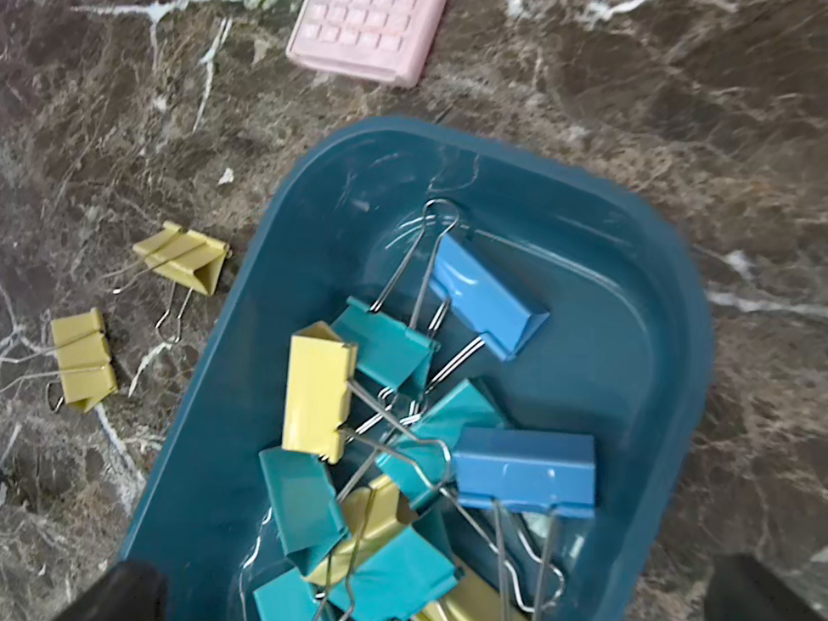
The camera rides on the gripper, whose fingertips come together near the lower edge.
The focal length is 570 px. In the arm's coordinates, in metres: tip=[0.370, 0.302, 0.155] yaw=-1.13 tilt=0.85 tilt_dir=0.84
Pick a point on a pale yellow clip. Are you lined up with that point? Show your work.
Pale yellow clip: pixel (78, 332)
Going straight down, the gripper lands at: (572, 521)
Gap right in the picture ≈ -0.280 m
Gap up in the picture ≈ 0.084 m
Picture right, in the arm's axes = (cos(yaw), sin(yaw)) = (cos(-1.13), sin(-1.13)) = (0.427, -0.904)
Picture up, in the arm's axes = (-sin(yaw), cos(yaw)) = (0.904, 0.427)
Move = gap right × picture right + gap up × picture up = -0.280 × (0.427, -0.904) + 0.084 × (0.904, 0.427) = (-0.044, 0.289) m
Goal = tip + move = (0.370, 0.302) + (-0.044, 0.289) = (0.326, 0.591) m
Length of the move = √((-0.044)² + 0.289²) = 0.292 m
Lined up (within 0.02 m)? 0.292 ≥ 0.02, so no
